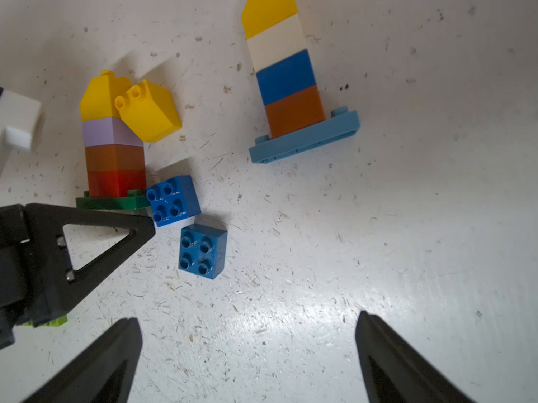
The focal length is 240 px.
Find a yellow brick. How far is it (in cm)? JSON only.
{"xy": [146, 107], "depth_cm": 18.1}
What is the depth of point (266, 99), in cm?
14.8
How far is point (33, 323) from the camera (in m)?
0.144
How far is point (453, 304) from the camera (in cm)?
15.3
